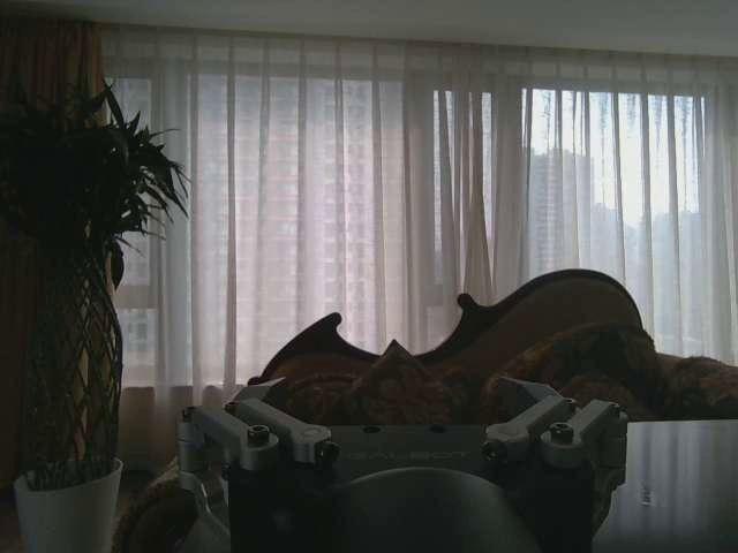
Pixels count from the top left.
> please estimate depth for point x=630, y=97
I need it in meters. A rough figure will do.
I'd estimate 2.6 meters.
> How far is it from point x=397, y=180 over to point x=319, y=381? I need it in meters. A rough figure will do.
Estimated: 1.3 meters.
> Compare the depth of point x=319, y=381 and point x=397, y=180; which is closer to the camera?
The closer one is point x=319, y=381.
> How much is the distance from point x=328, y=343 to point x=577, y=297? I need it in meters. A rough figure will do.
1.0 meters or so.
